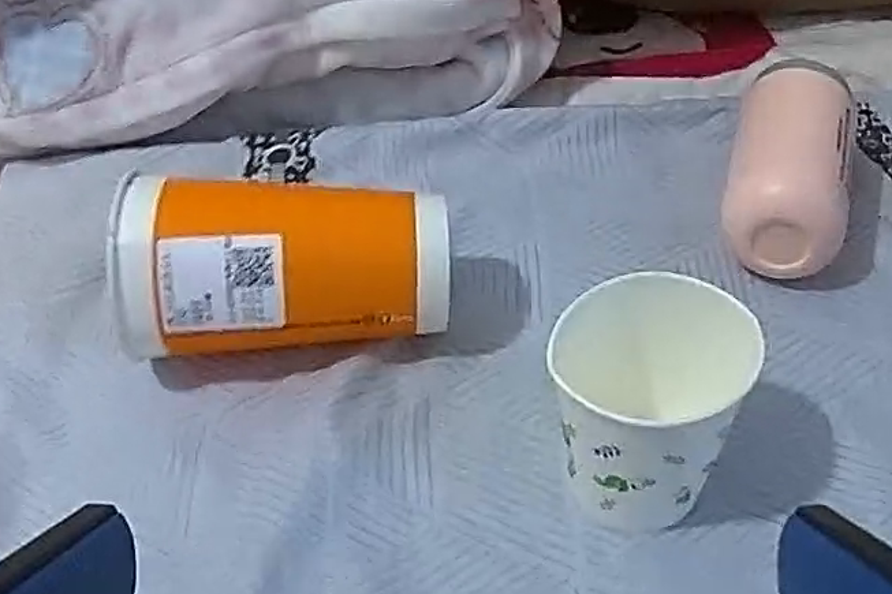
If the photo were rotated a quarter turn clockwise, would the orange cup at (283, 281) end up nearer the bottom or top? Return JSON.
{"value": "top"}
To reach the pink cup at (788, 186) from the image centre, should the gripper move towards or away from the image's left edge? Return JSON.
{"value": "away from"}
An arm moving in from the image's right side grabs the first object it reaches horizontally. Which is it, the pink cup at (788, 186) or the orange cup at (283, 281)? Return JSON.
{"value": "the pink cup"}
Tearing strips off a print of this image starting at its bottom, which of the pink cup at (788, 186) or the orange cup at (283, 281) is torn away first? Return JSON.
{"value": "the orange cup"}
